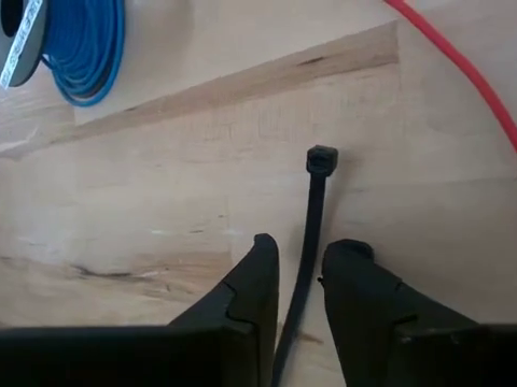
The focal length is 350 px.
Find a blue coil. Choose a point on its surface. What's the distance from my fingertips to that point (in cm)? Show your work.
Where the fingertips would meet: at (303, 253), depth ≈ 10.9 cm
Blue coil: at (84, 42), depth ≈ 15.1 cm
Forward = object depth − fingertip depth = 15.1 − 10.9 = 4.2 cm
Right of the fingertips ≈ -9.2 cm
Down from the fingertips ≈ -8.5 cm
Straight-line distance = √(forward² + right² + down²) = √(4.2² + (-9.2)² + (-8.5)²) = 13.2 cm
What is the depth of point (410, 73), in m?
0.086
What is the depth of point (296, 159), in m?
0.106
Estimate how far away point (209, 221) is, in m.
0.128
